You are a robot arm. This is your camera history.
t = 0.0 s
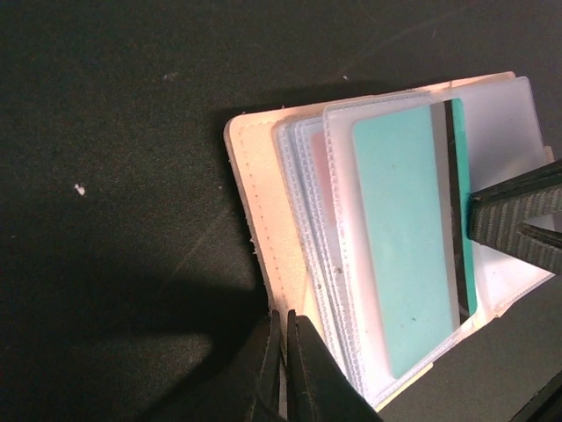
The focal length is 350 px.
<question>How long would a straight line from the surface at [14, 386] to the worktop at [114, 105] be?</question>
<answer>6.4 cm</answer>
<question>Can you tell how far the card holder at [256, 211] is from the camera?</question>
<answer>9.4 cm</answer>
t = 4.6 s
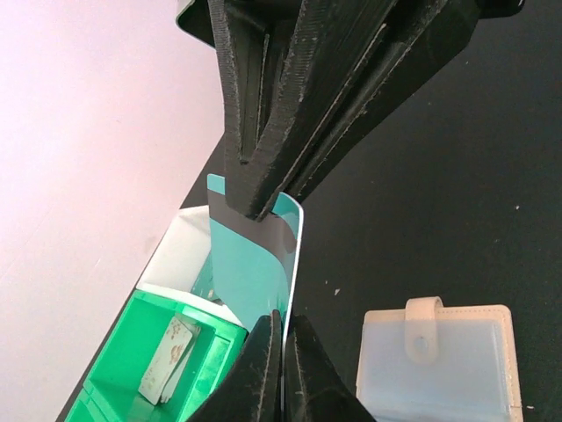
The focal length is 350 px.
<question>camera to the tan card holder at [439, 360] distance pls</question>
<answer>22.4 cm</answer>
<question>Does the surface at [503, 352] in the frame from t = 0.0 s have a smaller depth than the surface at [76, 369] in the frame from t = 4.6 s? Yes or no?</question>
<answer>Yes</answer>
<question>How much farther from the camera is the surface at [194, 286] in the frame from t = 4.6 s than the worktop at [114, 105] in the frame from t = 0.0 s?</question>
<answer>40.2 cm</answer>
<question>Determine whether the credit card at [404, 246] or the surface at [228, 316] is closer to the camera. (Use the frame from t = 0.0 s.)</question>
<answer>The surface at [228, 316]</answer>
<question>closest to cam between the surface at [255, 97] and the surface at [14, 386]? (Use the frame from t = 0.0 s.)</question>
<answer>The surface at [14, 386]</answer>
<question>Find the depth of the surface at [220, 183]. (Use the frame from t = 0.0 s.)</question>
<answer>9.4 cm</answer>
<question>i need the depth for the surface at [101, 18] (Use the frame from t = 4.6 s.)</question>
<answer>61.9 cm</answer>
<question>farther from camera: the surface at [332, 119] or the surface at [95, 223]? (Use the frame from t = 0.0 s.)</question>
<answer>The surface at [332, 119]</answer>
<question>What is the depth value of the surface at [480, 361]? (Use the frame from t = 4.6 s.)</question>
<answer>20.7 cm</answer>
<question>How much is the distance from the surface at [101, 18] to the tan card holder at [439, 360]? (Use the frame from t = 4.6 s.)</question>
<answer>74.0 cm</answer>
